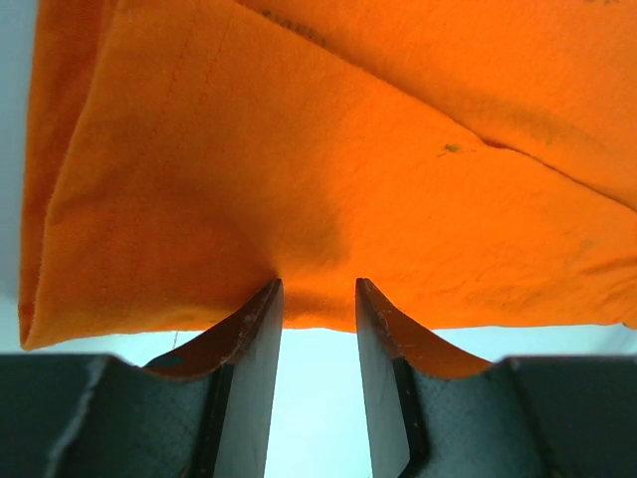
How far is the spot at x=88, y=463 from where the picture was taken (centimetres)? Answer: 3.4 centimetres
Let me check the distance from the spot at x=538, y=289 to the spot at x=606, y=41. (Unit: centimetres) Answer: 15.1 centimetres
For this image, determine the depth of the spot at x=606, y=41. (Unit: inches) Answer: 6.3 inches
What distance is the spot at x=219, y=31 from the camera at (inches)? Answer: 3.5 inches
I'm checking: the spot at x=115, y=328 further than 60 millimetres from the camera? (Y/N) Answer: Y
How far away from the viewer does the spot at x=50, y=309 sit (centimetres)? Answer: 10.1 centimetres
